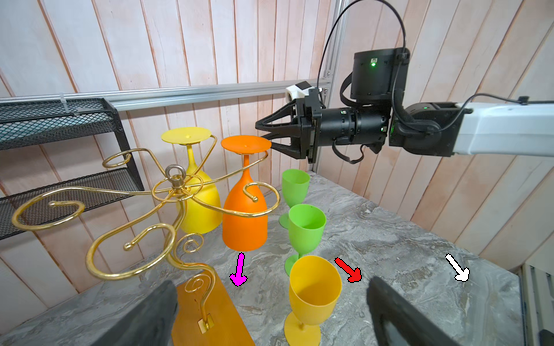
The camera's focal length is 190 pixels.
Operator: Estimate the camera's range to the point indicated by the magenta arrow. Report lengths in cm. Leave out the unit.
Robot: 46.3
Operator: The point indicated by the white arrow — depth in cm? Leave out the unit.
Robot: 50.4
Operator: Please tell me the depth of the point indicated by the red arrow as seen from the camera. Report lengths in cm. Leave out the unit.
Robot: 48.9
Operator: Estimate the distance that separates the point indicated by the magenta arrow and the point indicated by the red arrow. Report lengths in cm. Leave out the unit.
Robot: 30.0
